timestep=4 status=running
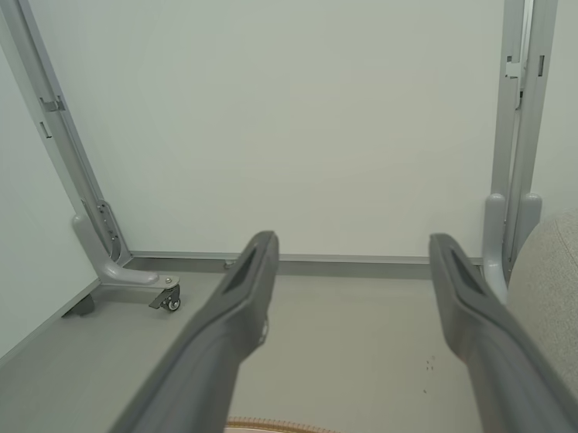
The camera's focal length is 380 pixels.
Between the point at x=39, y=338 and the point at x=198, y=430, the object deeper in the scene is the point at x=39, y=338.
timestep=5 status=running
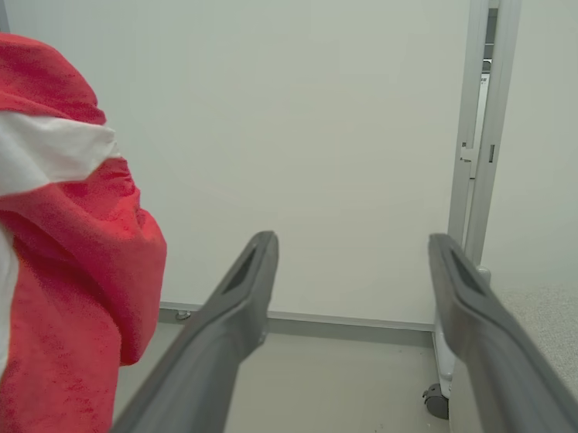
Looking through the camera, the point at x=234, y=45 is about seventy-six centimetres away.
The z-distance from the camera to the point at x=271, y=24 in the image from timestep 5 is seventy-two centimetres.
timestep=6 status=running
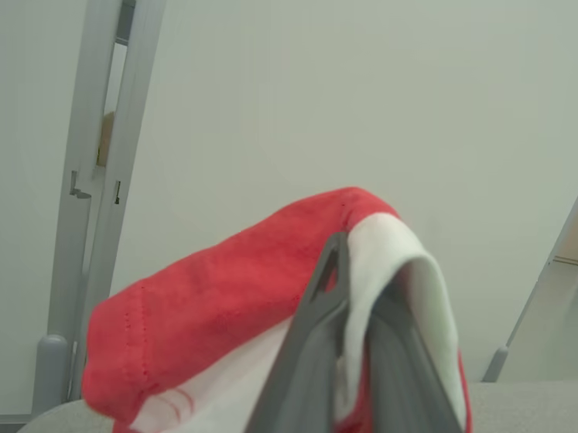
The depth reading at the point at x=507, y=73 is sixty-seven centimetres.
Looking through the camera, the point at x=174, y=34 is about fifty-two centimetres away.
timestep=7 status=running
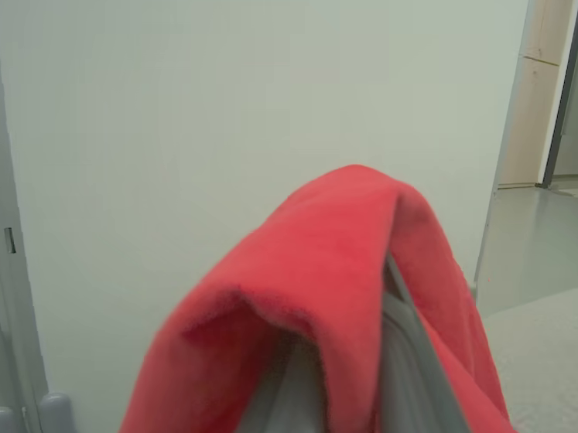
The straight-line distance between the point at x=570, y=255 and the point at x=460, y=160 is one hundred sixty-one centimetres.
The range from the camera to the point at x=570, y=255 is one hundred ninety-two centimetres.
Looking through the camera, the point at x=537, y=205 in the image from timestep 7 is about two hundred eighty-four centimetres away.
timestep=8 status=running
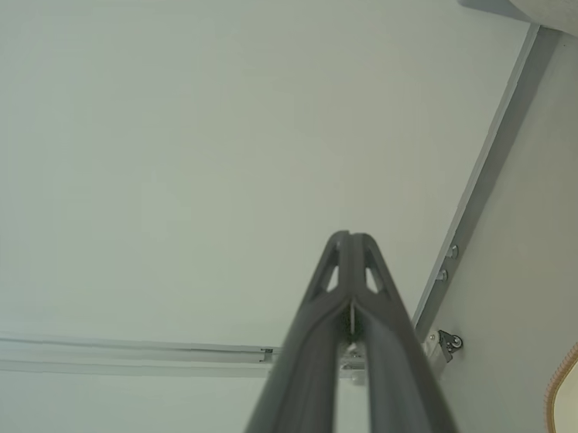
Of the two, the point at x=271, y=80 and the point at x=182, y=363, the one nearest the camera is the point at x=271, y=80.
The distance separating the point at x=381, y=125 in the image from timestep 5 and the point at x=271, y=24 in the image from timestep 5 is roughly twenty-eight centimetres.
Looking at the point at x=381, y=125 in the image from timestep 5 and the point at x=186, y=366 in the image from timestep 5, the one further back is the point at x=381, y=125 in the image from timestep 5.
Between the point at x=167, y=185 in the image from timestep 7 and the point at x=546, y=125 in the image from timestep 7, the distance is four hundred seven centimetres.
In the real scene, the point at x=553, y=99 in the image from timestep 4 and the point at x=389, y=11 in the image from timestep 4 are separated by thirty-three centimetres, point to point.
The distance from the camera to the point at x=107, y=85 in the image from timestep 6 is fifty-three centimetres.
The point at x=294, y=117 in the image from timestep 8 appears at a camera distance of seventy-five centimetres.
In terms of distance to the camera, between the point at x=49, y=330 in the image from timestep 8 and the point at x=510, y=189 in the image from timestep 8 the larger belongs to the point at x=49, y=330 in the image from timestep 8.
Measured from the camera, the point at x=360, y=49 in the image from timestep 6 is fifty-nine centimetres away.
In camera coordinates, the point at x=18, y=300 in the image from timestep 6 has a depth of fifty-nine centimetres.
